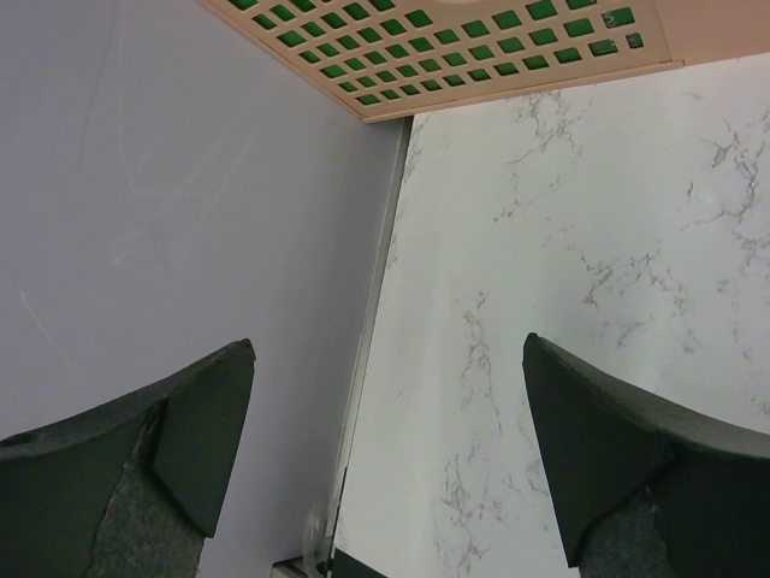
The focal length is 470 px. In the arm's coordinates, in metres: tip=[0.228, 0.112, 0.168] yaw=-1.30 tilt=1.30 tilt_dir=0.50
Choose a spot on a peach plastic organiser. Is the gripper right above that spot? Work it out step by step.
Peach plastic organiser: pixel (391, 59)
Going straight down, the gripper lands at: (567, 395)
Gap right in the picture: about -0.070 m
Gap up in the picture: about 0.231 m
Picture right, in the arm's axes = (cos(yaw), sin(yaw)) = (cos(-1.30), sin(-1.30)) = (0.267, -0.964)
Picture up, in the arm's axes = (-sin(yaw), cos(yaw)) = (0.964, 0.267)
Move = gap right * picture right + gap up * picture up = -0.070 * (0.267, -0.964) + 0.231 * (0.964, 0.267) = (0.204, 0.129) m
Goal = tip + move = (0.228, 0.112) + (0.204, 0.129) = (0.432, 0.241) m
Distance to move = sqrt(0.204^2 + 0.129^2) = 0.241 m
Lined up (within 0.02 m)? 0.241 >= 0.02, so no
